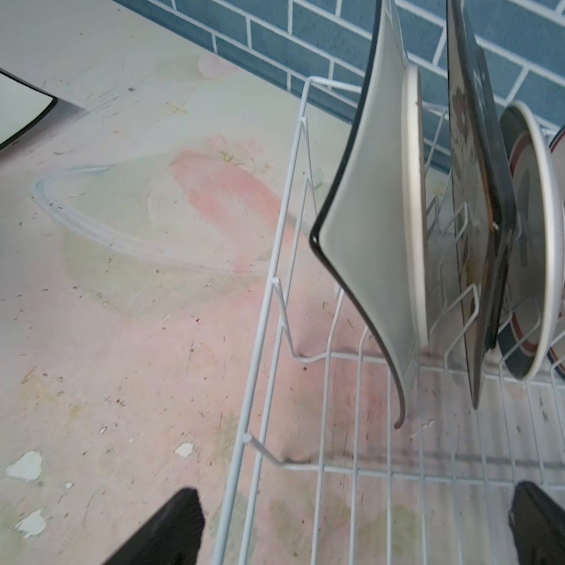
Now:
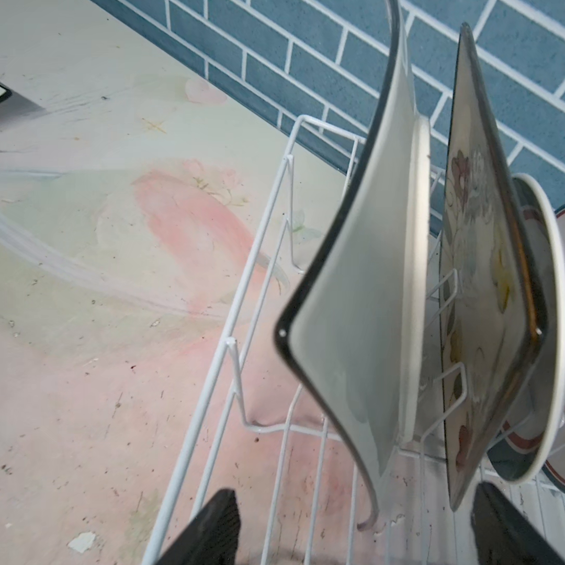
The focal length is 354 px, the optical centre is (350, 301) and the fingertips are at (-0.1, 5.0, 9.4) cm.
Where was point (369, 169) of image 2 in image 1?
[366, 108]
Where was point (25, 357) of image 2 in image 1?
[115, 319]
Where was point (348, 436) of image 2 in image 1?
[376, 330]
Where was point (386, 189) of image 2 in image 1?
[382, 132]
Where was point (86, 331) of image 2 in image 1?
[156, 295]
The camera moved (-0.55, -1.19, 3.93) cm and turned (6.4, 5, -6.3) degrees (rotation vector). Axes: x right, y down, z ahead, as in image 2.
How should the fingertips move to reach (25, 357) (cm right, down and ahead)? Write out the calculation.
Same point in image 1: (115, 319)
Lens distortion: small
Without the rotation = (115, 319) rotated by (-6.4, -5, 6.3) degrees = (63, 332)
Parallax in x = 63 − 25 = 38 px
Pixels from centre = 63 − 350 = -287 px
Depth = (focal length × move right − pixels from centre × move ahead) ÷ parallax = (354 × (-0.55) − (-287) × 3.93) ÷ 38 = (-194.7 − (-1127.91)) ÷ 38 = 933.21 ÷ 38 = 24.6 cm
Right of the camera ≈ -22.7 cm
Down from the camera ≈ 3.6 cm
From the fingertips = (right, down, depth) − fingertips = (-22.7, 3.6, 24.6) − (-0.1, 5.0, 9.4) = (-22.6, -1.4, 15.2) cm
Would closing now pinch that exact spot? no
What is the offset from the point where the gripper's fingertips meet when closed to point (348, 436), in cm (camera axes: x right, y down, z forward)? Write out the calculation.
Same point in image 1: (376, 330)
Lens distortion: small, but non-square pixels can throw off triangulation
Estimated depth ≈ 8.6 cm
Right of the camera ≈ -0.1 cm
Down from the camera ≈ 3.0 cm
From the fingertips = (right, down, depth) − fingertips = (-0.1, 3.0, 8.6) − (-0.1, 5.0, 9.4) = (0.0, -2.0, -0.8) cm
Would closing now pinch that exact spot? no
